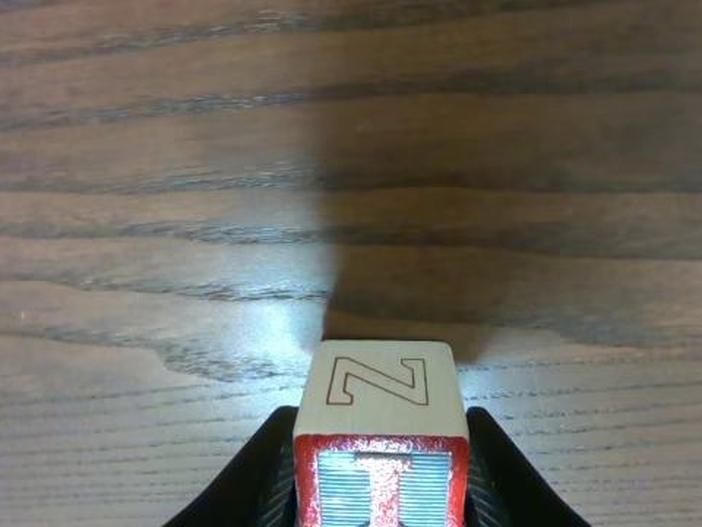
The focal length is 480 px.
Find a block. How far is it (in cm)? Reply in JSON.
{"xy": [380, 423], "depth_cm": 8.2}
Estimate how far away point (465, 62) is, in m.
0.09
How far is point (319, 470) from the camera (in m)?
0.08
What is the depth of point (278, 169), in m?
0.10
